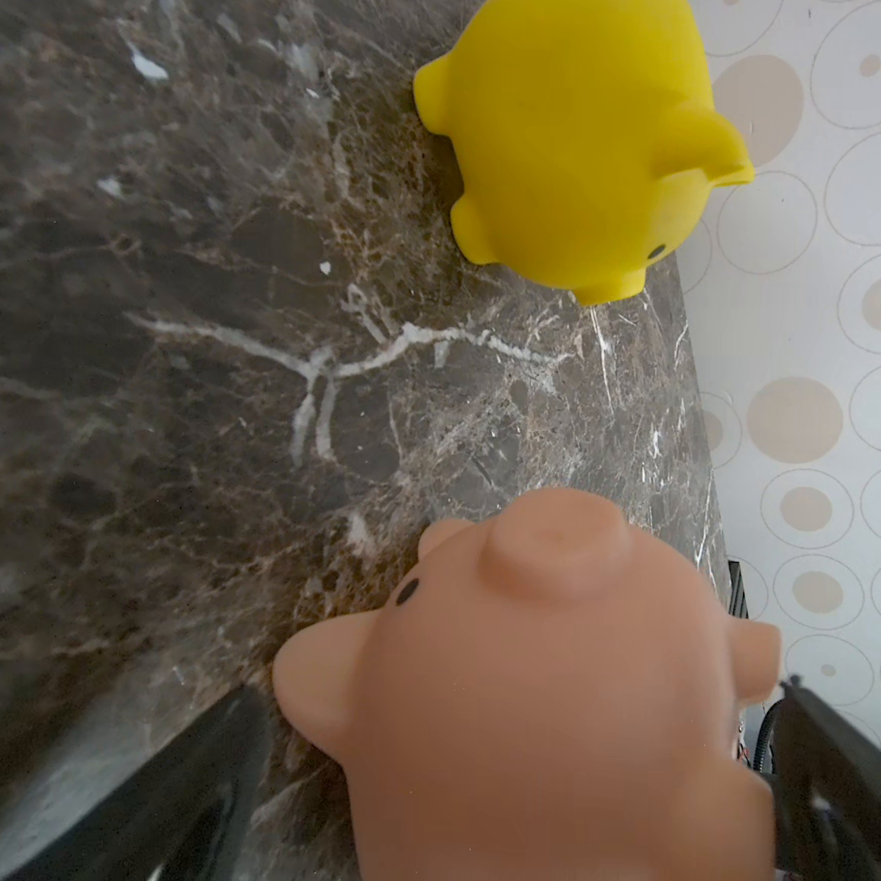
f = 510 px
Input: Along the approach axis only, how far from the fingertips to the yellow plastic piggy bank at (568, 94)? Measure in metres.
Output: 0.137 metres in the pointing direction.
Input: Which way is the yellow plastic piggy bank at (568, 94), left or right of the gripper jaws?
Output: Right for the yellow plastic piggy bank at (568, 94).
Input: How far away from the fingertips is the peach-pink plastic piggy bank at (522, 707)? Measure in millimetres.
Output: The peach-pink plastic piggy bank at (522, 707) is 3 millimetres away.
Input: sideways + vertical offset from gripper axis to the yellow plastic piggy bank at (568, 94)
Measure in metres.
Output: The in-plane displacement from the gripper axis to the yellow plastic piggy bank at (568, 94) amounts to 0.017 metres right and 0.103 metres up.
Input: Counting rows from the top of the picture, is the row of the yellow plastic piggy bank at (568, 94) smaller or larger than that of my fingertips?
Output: The row number is smaller for the yellow plastic piggy bank at (568, 94).
